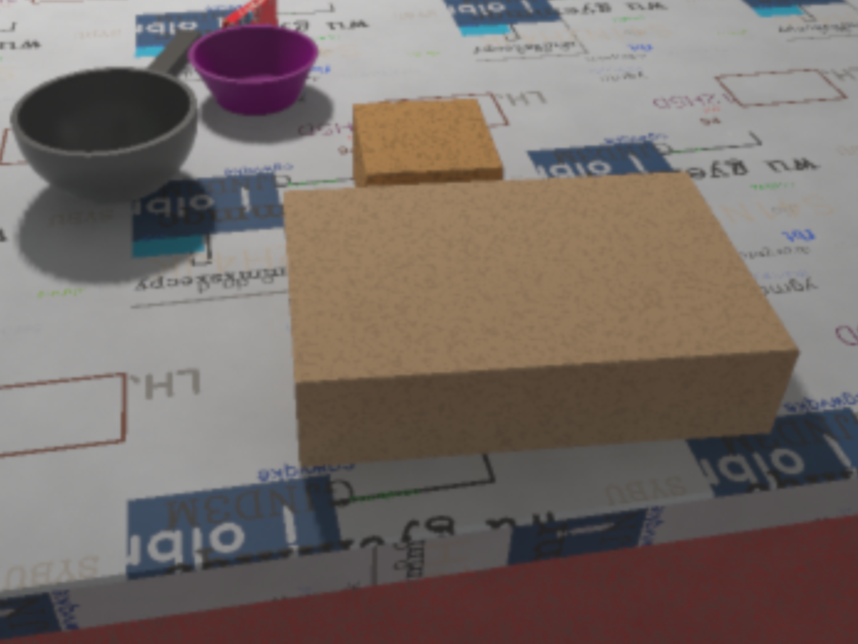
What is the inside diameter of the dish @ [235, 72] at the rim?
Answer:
about 3.0 inches
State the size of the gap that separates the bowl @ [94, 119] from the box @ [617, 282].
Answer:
about 3.2 inches
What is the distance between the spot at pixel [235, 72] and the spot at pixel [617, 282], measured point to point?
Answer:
about 13.7 inches
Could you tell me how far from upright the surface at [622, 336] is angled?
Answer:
about 90°
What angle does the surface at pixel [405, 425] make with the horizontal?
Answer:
about 90°
